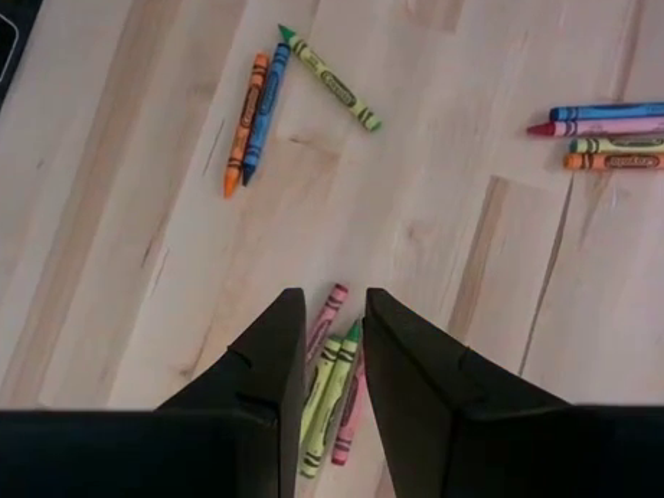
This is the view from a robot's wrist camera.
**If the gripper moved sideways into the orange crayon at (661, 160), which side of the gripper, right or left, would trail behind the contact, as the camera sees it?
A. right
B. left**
B

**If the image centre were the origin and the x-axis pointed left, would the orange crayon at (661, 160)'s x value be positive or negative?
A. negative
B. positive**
A

